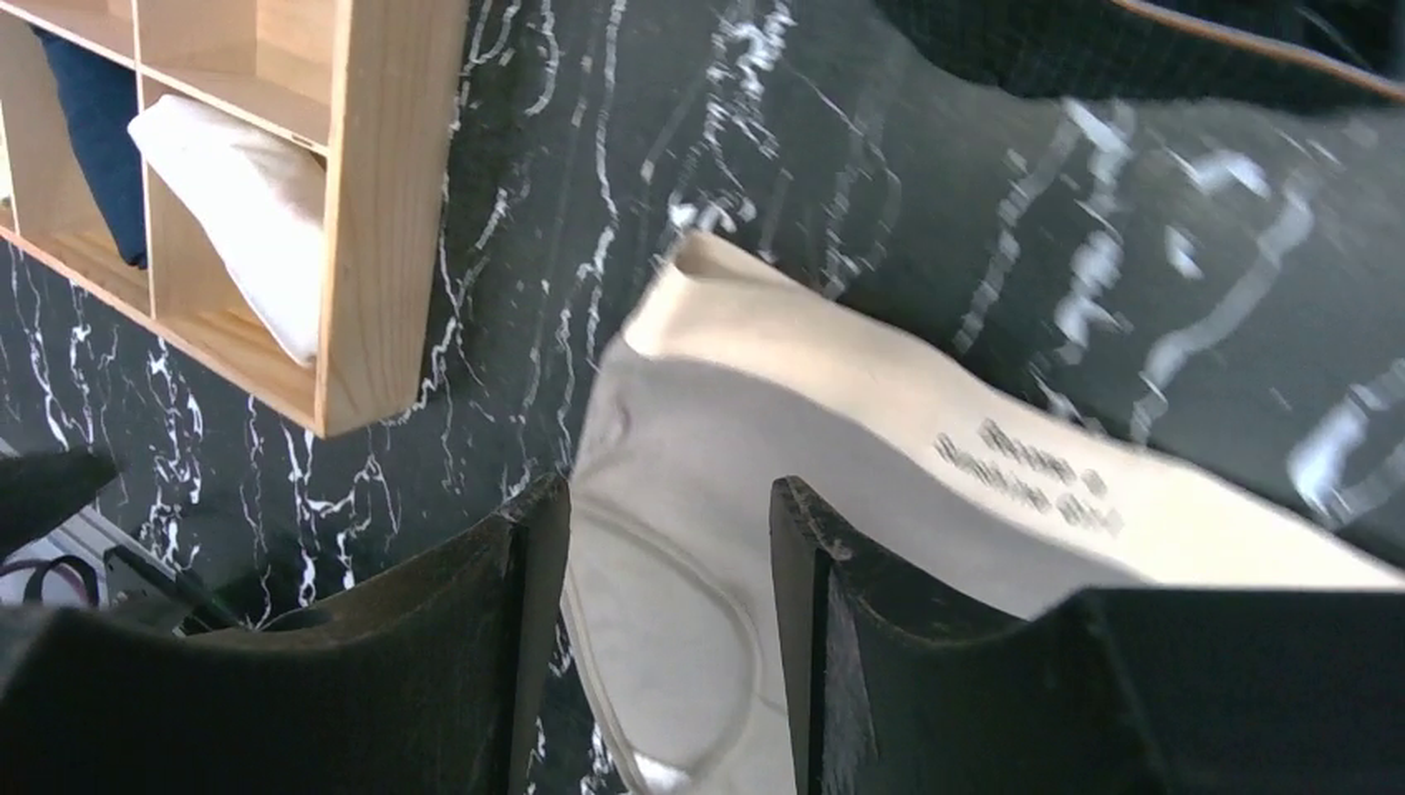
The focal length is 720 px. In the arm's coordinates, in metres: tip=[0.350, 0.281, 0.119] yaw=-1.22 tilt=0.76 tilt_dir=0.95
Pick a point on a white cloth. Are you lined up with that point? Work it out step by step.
White cloth: pixel (758, 388)
Where the gripper would land if lowered straight down: (818, 388)
Error right in the image ≈ -0.024 m
Error up in the image ≈ -0.004 m
Image right, in the arm's axes = (cos(yaw), sin(yaw)) = (cos(-1.22), sin(-1.22)) = (0.344, -0.939)
Image up, in the arm's axes = (-sin(yaw), cos(yaw)) = (0.939, 0.344)
Move = error right * image right + error up * image up = -0.024 * (0.344, -0.939) + (-0.004) * (0.939, 0.344) = (-0.012, 0.021) m
New position = tip + move = (0.350, 0.281) + (-0.012, 0.021) = (0.338, 0.302) m
Distance to move = sqrt((-0.012)^2 + 0.021^2) = 0.024 m
Lined up (within 0.02 m)? 0.024 >= 0.02, so no
